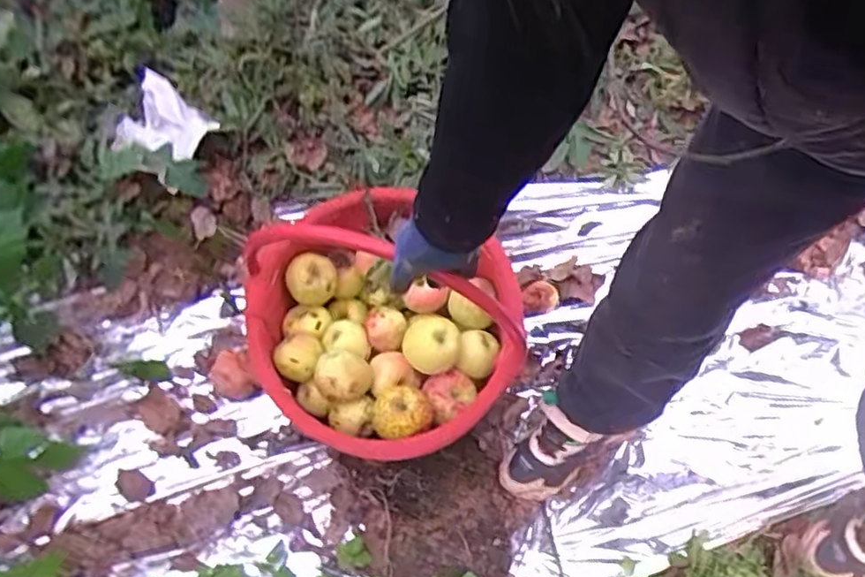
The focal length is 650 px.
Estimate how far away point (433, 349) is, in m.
0.901
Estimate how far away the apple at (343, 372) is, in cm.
91.1
